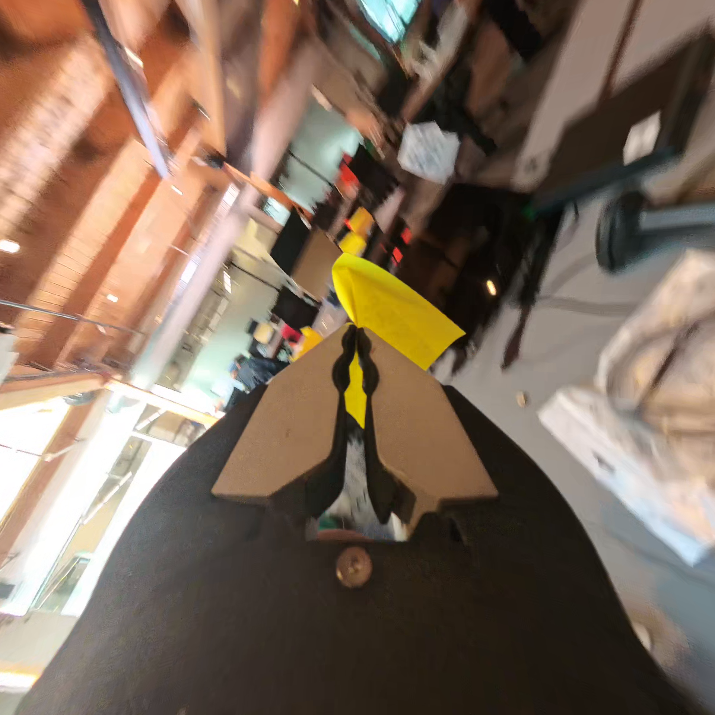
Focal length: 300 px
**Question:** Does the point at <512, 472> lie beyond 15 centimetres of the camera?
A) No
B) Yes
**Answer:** A

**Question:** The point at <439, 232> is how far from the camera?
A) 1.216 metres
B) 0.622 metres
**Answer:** B

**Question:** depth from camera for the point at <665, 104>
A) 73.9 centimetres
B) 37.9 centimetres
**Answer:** B

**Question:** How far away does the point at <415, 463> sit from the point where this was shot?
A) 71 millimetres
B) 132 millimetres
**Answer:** A

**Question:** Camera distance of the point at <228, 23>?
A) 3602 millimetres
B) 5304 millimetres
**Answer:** A

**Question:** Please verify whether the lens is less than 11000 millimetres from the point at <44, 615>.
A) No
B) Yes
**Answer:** B

